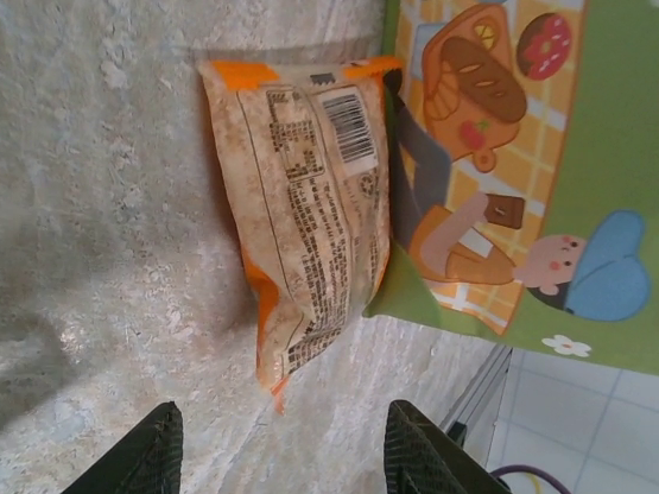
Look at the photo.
1. Would a robot be mistaken if it reported that the small packet at (301, 138) appears left of the green packet at (523, 115) in the camera image?
A. no
B. yes
A
2. A pointer held at the small packet at (301, 138) should indicate the green packet at (523, 115). Which way in the image does it aim horizontally, right or left?
A. left
B. right
B
